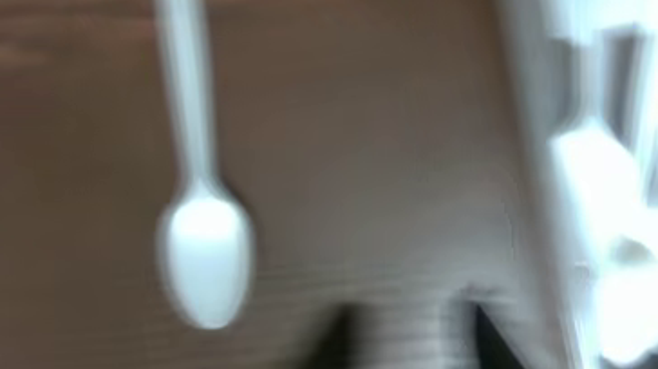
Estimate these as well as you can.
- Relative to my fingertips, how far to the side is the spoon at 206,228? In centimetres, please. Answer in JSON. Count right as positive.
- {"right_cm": -9.3}
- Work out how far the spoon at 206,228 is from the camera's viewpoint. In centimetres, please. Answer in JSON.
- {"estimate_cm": 27.7}
